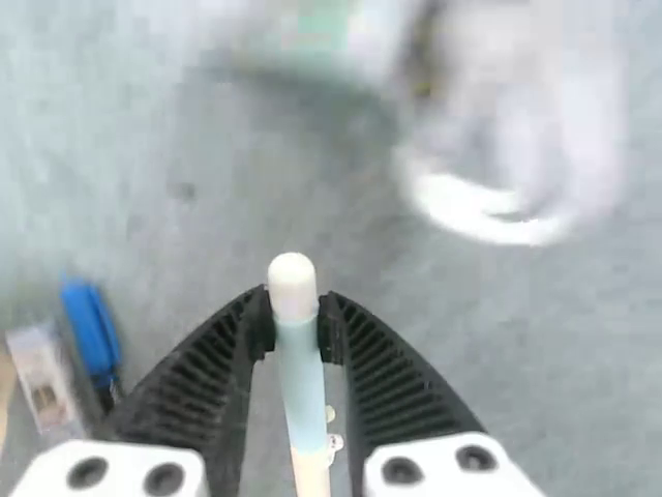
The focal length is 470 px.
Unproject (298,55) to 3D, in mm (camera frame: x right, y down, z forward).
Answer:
(-14, -94, 235)

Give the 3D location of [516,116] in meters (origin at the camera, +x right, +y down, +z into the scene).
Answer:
(0.098, -0.065, 0.244)

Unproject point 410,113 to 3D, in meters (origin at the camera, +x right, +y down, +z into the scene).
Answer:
(0.043, -0.066, 0.239)

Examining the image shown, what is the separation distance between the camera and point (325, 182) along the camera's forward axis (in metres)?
0.234

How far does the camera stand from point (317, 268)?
0.232 meters

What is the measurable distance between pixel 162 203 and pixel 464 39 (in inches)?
6.83

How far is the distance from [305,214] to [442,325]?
88mm

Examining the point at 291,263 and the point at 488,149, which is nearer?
the point at 291,263

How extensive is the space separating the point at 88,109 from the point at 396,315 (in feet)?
0.588

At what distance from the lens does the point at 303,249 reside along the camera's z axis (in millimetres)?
231

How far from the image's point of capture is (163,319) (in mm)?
224

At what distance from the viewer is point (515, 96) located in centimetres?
24.4

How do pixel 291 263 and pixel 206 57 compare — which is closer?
pixel 291 263

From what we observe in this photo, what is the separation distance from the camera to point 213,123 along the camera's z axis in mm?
231

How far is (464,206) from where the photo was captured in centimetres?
23.9

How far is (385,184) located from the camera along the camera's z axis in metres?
0.236

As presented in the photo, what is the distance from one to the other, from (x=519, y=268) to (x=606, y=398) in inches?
3.14

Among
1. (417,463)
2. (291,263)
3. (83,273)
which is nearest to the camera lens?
(417,463)

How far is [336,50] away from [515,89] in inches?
3.73

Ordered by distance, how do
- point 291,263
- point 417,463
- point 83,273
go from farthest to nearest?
point 83,273
point 291,263
point 417,463

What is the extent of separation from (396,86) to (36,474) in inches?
8.61

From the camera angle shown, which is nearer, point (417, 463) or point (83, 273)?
point (417, 463)

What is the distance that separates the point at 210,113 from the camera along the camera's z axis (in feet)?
0.757
